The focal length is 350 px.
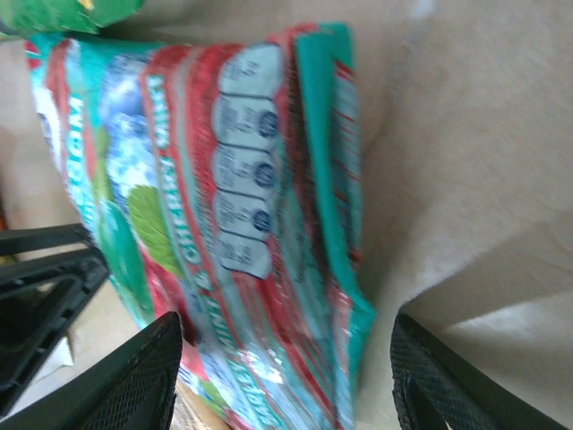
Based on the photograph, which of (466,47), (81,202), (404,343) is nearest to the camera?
(466,47)

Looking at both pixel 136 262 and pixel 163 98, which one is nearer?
pixel 163 98

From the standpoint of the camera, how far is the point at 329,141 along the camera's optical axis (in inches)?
2.75

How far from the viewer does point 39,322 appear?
150mm

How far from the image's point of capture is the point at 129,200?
0.09m

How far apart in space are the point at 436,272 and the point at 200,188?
0.185 ft

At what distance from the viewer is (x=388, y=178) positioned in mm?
79

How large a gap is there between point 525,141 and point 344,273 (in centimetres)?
4.2

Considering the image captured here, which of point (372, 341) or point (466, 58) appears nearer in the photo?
point (466, 58)

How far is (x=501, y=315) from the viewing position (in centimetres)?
7.5

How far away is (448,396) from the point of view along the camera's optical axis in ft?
0.21

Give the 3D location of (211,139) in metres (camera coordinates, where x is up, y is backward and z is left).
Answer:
(0.014, -0.068, 0.014)

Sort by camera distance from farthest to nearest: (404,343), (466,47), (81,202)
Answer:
(81,202), (404,343), (466,47)

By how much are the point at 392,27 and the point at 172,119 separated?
4.7 cm

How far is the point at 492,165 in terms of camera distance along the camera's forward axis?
6.5cm

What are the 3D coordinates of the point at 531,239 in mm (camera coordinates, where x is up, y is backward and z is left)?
(-5, -66, -46)

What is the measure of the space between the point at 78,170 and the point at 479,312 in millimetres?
116

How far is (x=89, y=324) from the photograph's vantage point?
32.3 cm

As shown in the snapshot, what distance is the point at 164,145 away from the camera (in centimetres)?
7.6

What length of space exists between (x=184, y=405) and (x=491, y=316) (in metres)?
0.19

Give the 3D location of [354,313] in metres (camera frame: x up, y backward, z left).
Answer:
(-0.023, -0.081, -0.016)

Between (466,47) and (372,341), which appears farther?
(372,341)

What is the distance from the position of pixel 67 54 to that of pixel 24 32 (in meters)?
0.04
